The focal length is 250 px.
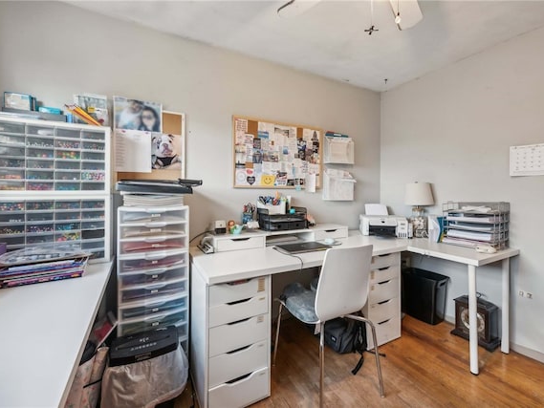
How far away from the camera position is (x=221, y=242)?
1785 mm

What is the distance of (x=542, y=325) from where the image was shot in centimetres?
175

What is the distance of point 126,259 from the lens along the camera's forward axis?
153cm

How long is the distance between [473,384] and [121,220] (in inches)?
97.4

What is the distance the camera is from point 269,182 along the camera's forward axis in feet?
7.63

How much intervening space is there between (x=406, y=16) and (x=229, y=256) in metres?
1.76

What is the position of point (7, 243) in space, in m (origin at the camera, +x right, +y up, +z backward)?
(-1.44, -0.21, -1.39)

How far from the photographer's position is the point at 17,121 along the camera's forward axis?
1.35 metres

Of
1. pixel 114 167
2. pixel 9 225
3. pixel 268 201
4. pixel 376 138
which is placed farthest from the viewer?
pixel 376 138

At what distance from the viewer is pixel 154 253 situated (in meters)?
1.58

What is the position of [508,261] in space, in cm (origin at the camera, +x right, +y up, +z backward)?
(183, -45, -185)

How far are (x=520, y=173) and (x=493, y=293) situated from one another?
3.32 ft

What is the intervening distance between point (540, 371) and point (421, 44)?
102 inches

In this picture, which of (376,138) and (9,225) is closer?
(9,225)

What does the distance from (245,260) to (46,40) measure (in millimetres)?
1879

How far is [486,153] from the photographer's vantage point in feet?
6.73

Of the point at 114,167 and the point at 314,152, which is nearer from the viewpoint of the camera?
the point at 114,167

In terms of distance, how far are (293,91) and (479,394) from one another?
8.88 feet

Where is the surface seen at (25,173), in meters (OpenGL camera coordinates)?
(-1.35, 0.17, -1.40)

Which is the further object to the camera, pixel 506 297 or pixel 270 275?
pixel 506 297

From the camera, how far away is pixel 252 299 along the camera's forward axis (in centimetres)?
144

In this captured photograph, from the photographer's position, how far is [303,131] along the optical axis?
2.48 metres

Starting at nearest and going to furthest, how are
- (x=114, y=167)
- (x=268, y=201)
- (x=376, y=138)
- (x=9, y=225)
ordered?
(x=9, y=225)
(x=114, y=167)
(x=268, y=201)
(x=376, y=138)
